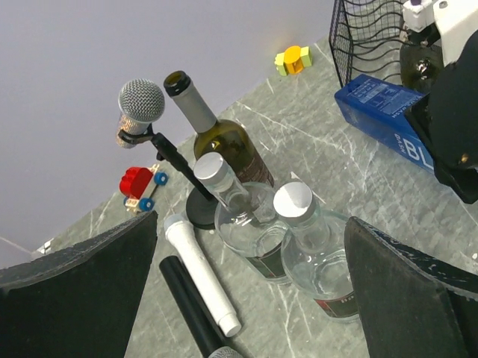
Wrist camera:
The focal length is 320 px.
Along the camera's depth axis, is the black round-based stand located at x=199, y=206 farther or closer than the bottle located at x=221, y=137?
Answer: farther
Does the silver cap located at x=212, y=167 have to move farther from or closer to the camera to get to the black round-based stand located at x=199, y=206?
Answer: farther
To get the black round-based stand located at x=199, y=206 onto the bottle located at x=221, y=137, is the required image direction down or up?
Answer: up
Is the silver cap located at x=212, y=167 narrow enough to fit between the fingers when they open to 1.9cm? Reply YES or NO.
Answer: NO
